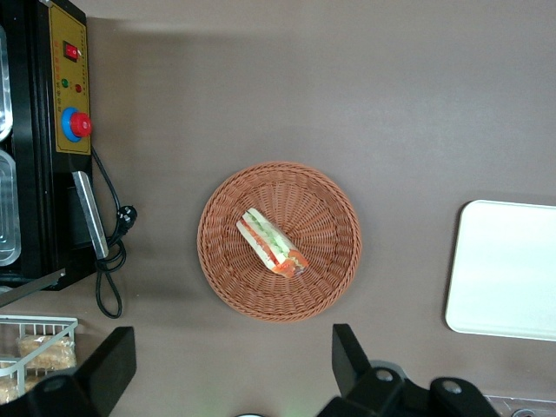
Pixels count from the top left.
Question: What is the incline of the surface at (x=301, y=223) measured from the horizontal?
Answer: 0 deg

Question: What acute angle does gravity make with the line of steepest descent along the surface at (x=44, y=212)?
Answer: 45 deg

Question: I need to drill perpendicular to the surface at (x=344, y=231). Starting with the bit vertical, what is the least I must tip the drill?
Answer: 54 deg

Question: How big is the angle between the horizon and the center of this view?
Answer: 84 deg

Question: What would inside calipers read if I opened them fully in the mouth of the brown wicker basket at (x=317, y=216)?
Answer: 10.8 inches

